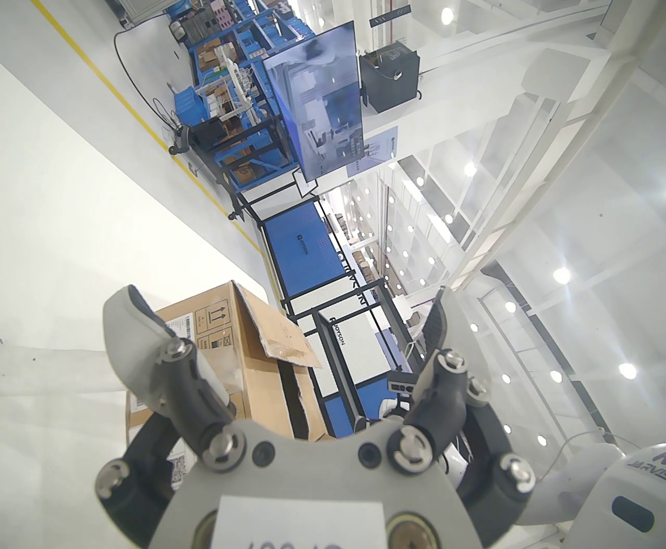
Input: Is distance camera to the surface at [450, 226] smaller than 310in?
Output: yep
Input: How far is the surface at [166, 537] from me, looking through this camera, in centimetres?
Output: 4.7cm
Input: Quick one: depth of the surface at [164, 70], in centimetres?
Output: 275.1cm
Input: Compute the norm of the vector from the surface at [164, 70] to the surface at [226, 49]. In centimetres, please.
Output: 173.6cm
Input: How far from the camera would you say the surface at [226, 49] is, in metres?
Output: 3.851m
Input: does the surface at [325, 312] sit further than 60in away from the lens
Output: yep
